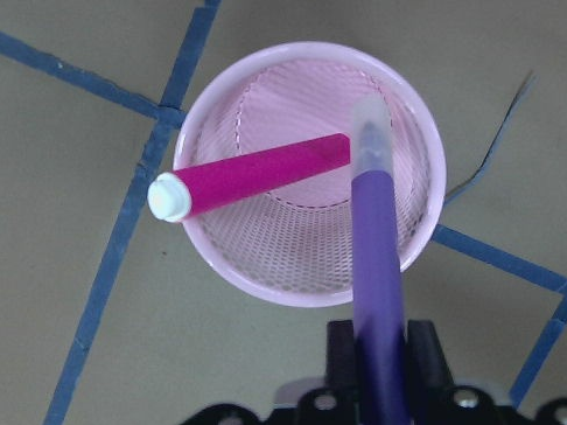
Input: How far laterally do the gripper fingers have to travel to be aligned with the pink pen at [193, 190] in m?
Output: The lateral offset of the pink pen at [193, 190] from the gripper fingertips is 0.056 m left.
Input: How far should I advance the hand so its fingertips are level with the pink pen at [193, 190] in m?
Output: Counting only the direction the gripper points, the pink pen at [193, 190] is ahead of the jaw tips by 0.006 m.
Input: Please report the distance between the fingertips and the purple pen at [377, 286]. (in m)
Output: The Euclidean distance from the gripper fingertips to the purple pen at [377, 286] is 0.021 m.
Input: wrist camera: gripper needs up or down to point at the pink pen at [193, 190]?
Output: As shown by the wrist cam, the gripper reaches the pink pen at [193, 190] in aim by moving up.
